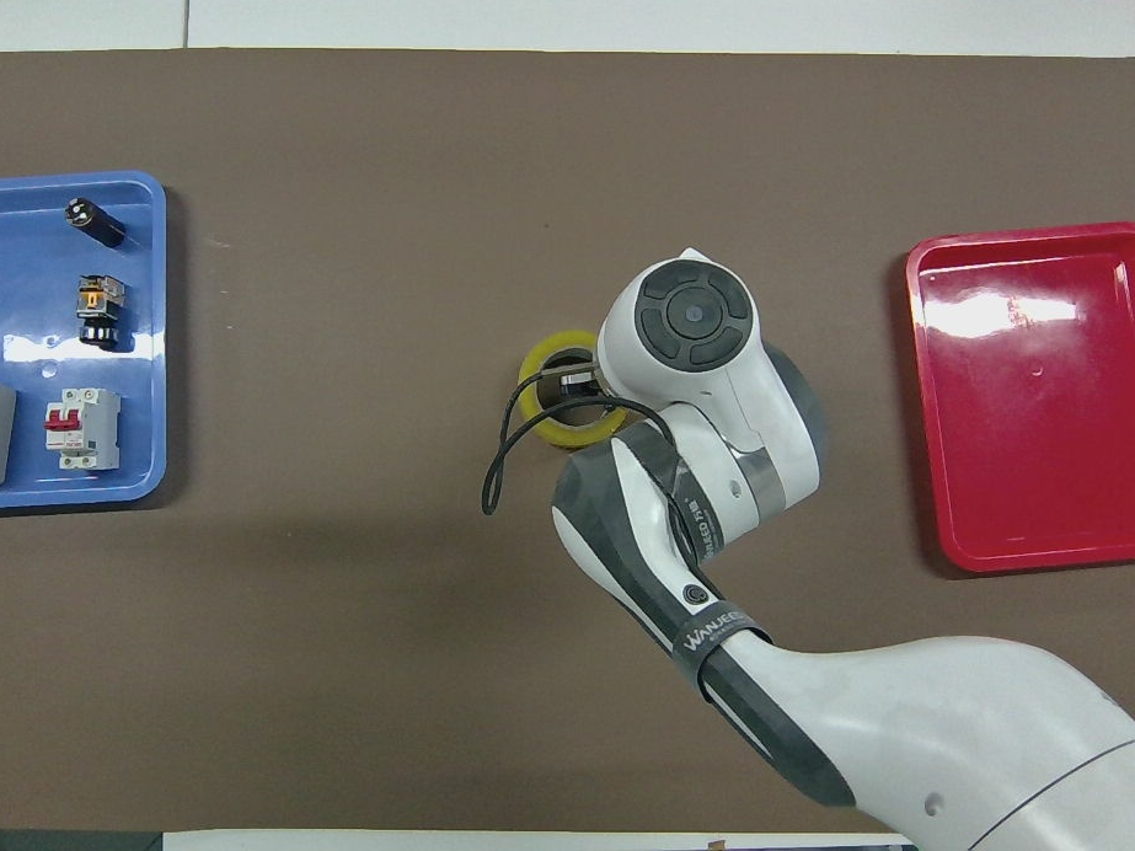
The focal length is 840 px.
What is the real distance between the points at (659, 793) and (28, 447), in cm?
71.3
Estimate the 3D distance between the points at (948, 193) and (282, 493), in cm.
75.5
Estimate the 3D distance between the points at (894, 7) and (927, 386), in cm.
41.9
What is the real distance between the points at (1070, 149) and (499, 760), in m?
0.859
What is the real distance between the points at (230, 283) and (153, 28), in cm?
29.5
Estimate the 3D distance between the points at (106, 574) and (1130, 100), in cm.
116.1
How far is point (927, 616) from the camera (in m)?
0.837
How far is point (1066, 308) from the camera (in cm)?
86.1
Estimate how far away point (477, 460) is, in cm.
84.9
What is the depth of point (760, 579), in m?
0.843
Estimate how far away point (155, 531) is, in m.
0.840
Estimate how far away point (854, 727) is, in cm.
39.1
